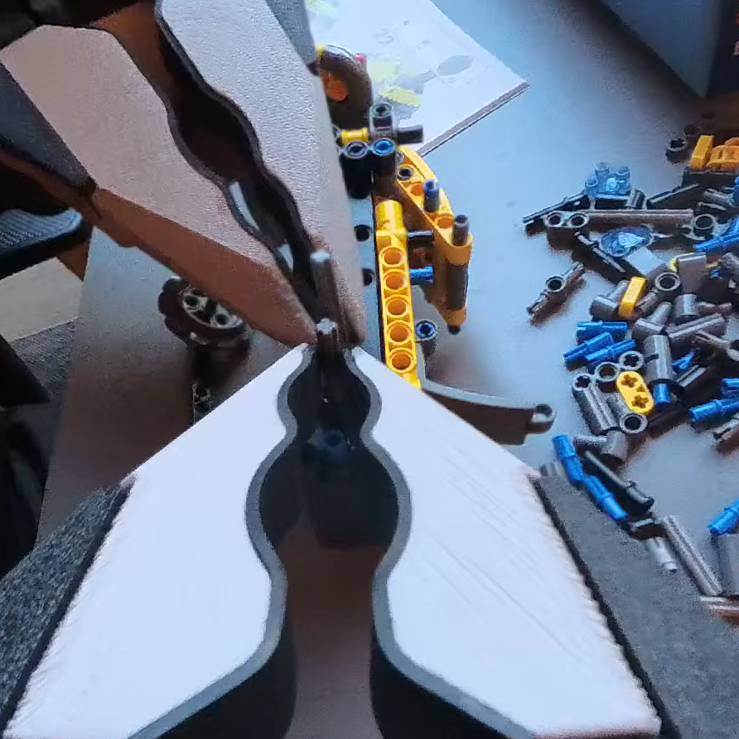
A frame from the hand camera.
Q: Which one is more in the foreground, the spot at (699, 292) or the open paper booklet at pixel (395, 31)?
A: Going with the spot at (699, 292).
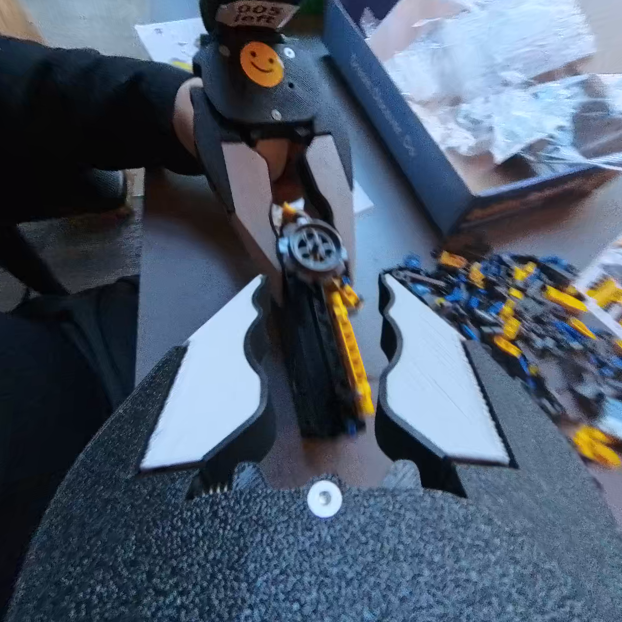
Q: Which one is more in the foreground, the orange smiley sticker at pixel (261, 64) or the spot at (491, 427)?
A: Going with the spot at (491, 427).
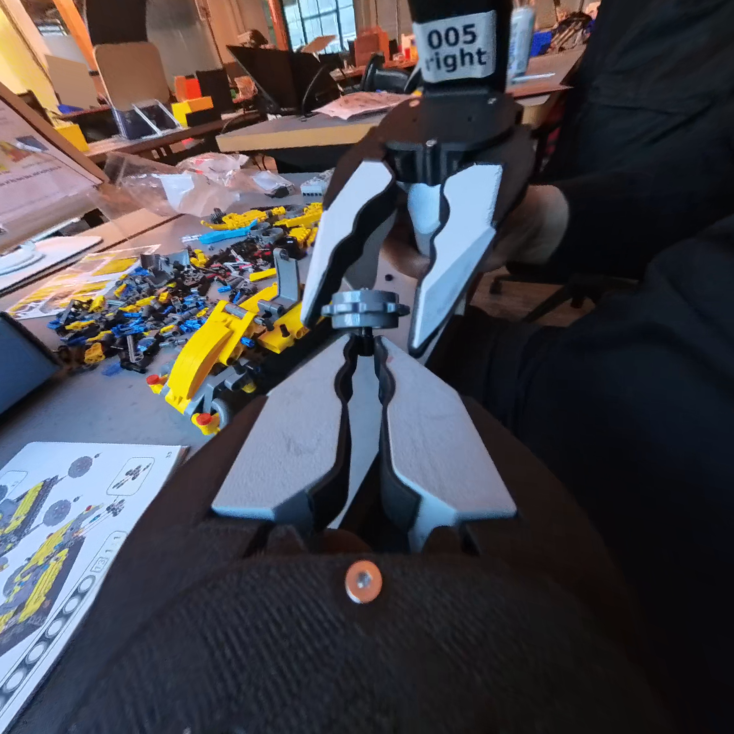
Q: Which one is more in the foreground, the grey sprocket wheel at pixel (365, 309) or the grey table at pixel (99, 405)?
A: Going with the grey sprocket wheel.
